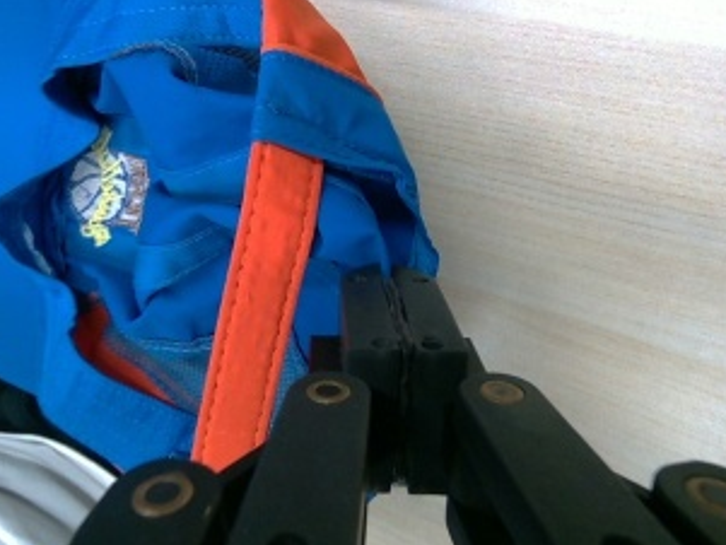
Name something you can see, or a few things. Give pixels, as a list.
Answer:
- orange strip (266, 249)

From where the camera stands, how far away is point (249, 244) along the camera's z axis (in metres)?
0.10

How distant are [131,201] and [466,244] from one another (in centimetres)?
13.3

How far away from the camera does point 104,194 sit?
0.692ft

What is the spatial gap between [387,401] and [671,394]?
113 millimetres

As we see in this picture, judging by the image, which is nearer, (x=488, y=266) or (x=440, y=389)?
(x=440, y=389)

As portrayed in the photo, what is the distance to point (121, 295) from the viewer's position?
20.6 centimetres

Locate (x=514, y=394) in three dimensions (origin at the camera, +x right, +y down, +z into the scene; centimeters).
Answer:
(2.1, 1.7, 7.3)

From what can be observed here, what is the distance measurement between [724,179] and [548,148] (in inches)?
1.80

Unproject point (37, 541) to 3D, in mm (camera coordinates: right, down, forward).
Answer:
(-186, 154, 287)

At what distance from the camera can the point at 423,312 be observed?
0.307ft

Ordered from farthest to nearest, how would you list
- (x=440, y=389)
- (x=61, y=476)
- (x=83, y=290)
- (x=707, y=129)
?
(x=61, y=476), (x=83, y=290), (x=707, y=129), (x=440, y=389)

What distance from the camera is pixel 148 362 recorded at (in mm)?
190

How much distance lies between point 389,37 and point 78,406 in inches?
6.83

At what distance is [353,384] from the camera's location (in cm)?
7.5

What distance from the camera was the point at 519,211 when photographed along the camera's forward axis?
0.16 metres

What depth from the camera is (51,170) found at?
20.3 cm

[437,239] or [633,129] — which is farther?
[437,239]
